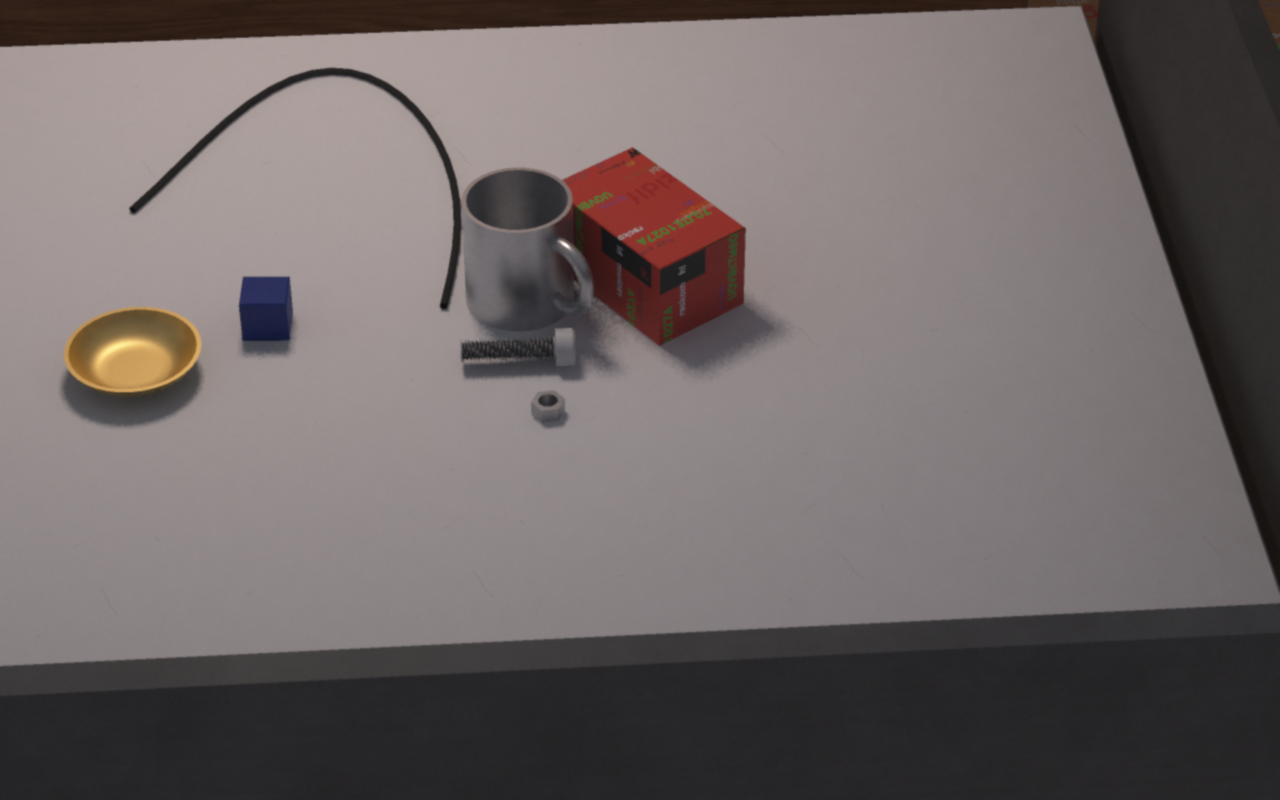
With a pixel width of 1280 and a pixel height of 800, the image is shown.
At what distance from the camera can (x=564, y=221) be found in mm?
1998

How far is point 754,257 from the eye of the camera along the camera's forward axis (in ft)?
6.880

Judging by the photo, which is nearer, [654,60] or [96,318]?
[96,318]

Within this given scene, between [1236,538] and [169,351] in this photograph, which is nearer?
[1236,538]

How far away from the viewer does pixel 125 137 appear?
7.244 ft

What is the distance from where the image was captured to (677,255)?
6.530 feet

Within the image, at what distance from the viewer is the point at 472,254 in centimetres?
201.1

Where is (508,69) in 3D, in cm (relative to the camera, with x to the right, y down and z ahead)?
(-9.9, -24.8, 227.7)

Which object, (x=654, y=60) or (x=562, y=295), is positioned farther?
(x=654, y=60)

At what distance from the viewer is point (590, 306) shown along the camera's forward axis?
6.568ft

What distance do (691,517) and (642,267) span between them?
19.5 cm

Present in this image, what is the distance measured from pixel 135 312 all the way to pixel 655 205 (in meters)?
0.354

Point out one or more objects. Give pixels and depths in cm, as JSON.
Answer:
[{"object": "mug", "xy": [522, 251], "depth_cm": 199.1}]

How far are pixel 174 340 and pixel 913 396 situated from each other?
0.490 metres

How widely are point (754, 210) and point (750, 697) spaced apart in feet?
2.451

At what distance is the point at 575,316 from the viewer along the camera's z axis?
2046 millimetres

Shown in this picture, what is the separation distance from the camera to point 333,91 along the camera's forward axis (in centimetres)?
225.4

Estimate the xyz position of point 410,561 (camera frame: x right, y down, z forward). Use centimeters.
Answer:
(-14.1, 9.9, 185.9)
